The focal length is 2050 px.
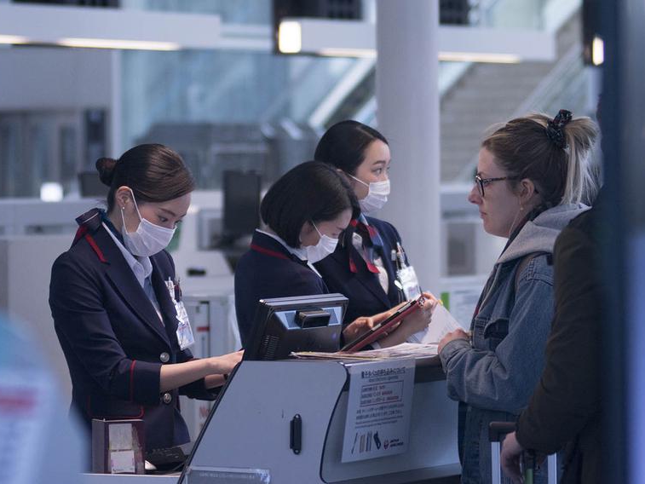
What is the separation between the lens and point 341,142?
7118 mm

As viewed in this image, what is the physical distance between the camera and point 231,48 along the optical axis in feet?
97.9

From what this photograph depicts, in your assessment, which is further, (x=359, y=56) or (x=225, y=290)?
(x=359, y=56)

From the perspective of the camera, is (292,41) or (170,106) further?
(170,106)

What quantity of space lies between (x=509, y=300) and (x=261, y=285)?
141 cm

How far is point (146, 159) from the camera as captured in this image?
547 cm

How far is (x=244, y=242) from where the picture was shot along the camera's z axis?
1411 centimetres

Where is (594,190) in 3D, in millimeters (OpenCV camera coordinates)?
(625, -119, 4727)

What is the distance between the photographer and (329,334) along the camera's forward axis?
5203 millimetres

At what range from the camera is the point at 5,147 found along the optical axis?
91.1ft

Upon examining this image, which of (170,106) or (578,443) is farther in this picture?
(170,106)

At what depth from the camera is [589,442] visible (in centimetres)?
388

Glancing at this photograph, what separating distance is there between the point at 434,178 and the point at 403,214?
0.88 feet

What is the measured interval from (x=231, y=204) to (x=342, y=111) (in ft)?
50.7

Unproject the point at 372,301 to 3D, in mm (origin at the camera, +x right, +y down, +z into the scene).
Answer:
(160, 188, 6536)

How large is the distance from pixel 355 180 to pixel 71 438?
192 inches

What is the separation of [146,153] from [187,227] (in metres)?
8.25

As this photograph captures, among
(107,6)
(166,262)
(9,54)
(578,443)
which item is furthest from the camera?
(9,54)

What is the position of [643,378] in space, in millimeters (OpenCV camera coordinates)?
(444, 189, 2841)

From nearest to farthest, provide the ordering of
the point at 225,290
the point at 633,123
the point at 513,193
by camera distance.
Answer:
the point at 633,123 → the point at 513,193 → the point at 225,290

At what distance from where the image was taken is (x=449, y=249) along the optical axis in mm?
14100

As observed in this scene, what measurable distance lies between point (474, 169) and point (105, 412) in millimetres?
20745

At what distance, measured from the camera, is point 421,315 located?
18.4 ft
